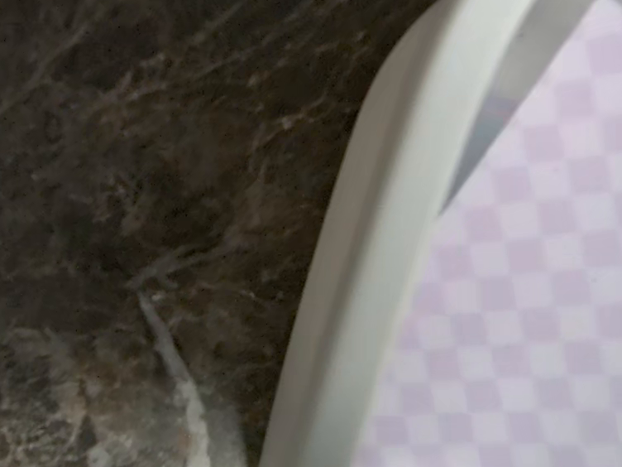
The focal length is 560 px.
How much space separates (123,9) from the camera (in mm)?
102

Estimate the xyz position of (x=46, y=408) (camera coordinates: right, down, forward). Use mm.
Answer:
(-56, 34, 114)

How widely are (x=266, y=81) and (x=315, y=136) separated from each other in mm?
14

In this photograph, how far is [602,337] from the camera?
10.3 centimetres

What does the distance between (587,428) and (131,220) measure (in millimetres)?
94

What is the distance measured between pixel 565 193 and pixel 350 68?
0.149 ft

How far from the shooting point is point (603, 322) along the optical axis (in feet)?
0.34

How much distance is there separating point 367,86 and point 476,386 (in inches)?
2.28

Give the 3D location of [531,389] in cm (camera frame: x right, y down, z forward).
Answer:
(4.0, 2.7, 10.5)

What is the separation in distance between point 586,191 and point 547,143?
0.035 feet

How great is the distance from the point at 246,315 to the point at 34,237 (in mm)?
45

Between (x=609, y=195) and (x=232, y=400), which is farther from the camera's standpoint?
(x=232, y=400)

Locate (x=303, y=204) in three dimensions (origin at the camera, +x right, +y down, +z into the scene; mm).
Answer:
(-2, -6, 115)

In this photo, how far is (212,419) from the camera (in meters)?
0.12

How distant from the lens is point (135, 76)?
0.343 feet

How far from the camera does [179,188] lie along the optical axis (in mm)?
110

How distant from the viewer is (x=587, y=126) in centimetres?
9.9

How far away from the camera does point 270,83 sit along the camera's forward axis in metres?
0.11

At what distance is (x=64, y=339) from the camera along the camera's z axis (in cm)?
11.2
